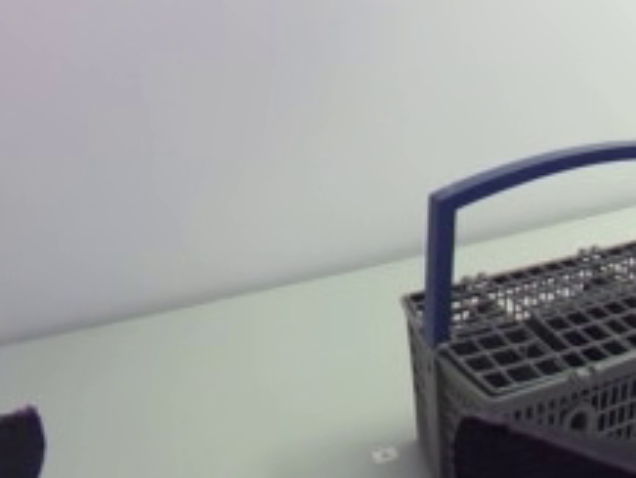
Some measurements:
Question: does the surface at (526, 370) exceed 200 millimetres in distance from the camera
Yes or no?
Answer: yes

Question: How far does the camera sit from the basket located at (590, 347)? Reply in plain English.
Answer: The basket located at (590, 347) has a depth from the camera of 350 millimetres.

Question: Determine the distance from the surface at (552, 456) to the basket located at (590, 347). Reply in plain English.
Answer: The real-world distance between the surface at (552, 456) and the basket located at (590, 347) is approximately 299 millimetres.

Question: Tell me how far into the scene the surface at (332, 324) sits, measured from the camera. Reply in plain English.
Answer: The camera is separated from the surface at (332, 324) by 702 millimetres.

